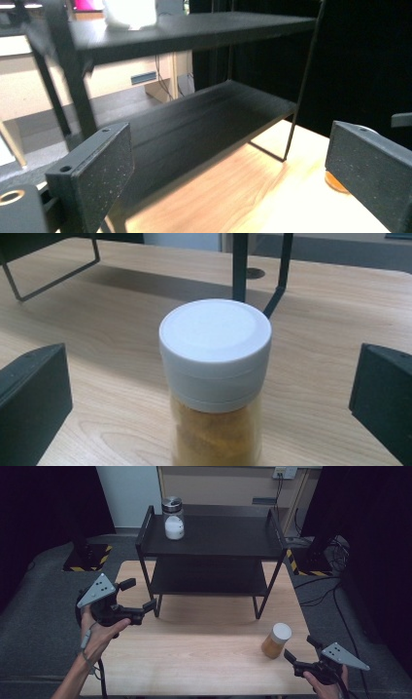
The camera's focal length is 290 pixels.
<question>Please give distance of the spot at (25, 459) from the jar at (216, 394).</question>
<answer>9.7 cm</answer>
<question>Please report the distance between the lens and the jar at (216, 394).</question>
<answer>15.2 cm</answer>
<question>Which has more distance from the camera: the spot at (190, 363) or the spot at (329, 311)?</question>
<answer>The spot at (329, 311)</answer>
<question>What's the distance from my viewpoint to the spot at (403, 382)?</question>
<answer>7.7 cm</answer>
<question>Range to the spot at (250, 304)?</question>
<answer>50.6 cm</answer>
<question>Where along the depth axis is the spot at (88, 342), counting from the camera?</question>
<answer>43.6 cm</answer>
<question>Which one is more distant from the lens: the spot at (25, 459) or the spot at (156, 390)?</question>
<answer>The spot at (156, 390)</answer>
